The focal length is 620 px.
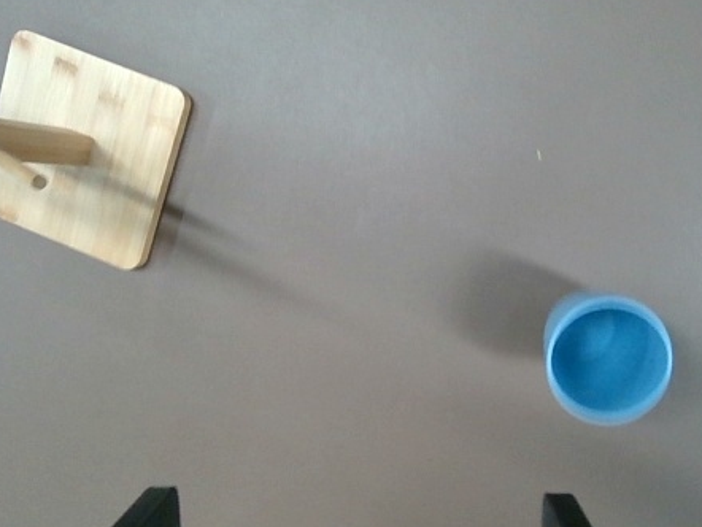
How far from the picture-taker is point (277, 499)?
551 mm

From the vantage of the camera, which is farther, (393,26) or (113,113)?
(113,113)

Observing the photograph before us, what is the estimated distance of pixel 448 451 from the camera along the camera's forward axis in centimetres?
51.3

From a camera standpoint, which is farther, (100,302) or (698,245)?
(100,302)

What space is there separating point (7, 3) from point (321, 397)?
42.6cm

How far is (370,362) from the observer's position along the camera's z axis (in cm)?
51.9

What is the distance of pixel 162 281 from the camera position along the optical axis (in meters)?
0.550

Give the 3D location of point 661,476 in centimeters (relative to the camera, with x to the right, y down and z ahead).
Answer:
(25.6, 17.6, 47.8)

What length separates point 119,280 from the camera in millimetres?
558

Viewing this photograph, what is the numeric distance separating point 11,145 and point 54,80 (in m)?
0.117

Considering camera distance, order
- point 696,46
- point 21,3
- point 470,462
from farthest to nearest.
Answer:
point 21,3, point 470,462, point 696,46

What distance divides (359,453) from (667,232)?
31.2 cm

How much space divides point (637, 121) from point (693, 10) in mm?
86

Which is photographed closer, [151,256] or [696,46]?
[696,46]

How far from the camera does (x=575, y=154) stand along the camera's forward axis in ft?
1.529

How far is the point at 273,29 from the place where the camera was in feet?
1.657

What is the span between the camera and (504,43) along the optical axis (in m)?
0.469

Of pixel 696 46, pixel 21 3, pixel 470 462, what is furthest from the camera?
pixel 21 3

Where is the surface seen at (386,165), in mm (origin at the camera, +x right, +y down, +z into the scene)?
(29, -78, 498)

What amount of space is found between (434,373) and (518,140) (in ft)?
0.658

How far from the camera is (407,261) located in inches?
19.80

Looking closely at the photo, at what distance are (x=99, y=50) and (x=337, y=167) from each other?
225 mm

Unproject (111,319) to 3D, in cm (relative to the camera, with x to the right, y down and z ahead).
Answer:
(-21.2, 5.1, 56.4)
